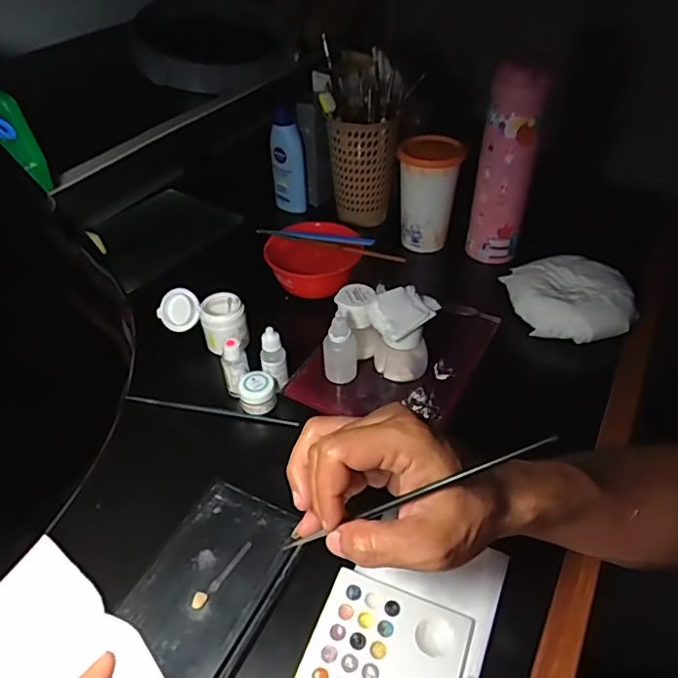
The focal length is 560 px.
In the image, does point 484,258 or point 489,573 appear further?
point 484,258

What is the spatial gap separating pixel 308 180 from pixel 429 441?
0.557 m

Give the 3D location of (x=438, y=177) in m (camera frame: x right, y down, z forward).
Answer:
(0.110, -0.180, 0.621)

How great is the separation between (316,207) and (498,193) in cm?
27.3

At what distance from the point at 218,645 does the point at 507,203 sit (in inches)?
20.14

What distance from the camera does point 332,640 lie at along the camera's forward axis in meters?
0.356

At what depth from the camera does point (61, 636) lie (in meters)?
0.351

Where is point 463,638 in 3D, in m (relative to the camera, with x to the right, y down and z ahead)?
(0.080, 0.192, 0.357)

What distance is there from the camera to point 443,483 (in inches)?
11.43

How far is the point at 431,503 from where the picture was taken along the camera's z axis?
296mm

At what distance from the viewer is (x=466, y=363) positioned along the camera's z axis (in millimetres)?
554

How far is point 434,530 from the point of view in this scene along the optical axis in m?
0.286

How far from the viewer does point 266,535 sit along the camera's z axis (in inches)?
16.06

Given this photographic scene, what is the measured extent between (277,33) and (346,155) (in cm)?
18.2

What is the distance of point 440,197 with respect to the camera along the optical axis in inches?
25.12

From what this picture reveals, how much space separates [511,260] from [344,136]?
0.246 metres

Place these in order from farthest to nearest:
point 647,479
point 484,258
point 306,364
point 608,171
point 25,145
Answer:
point 608,171 > point 484,258 > point 306,364 > point 25,145 > point 647,479

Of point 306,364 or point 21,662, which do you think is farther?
point 306,364

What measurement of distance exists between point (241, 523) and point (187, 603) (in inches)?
2.62

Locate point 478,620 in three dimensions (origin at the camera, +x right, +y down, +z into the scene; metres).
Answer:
(0.091, 0.185, 0.366)

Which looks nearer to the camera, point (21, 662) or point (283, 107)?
point (21, 662)

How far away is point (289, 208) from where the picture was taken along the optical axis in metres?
0.784

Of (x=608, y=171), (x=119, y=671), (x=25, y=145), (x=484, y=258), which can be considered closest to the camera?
(x=119, y=671)
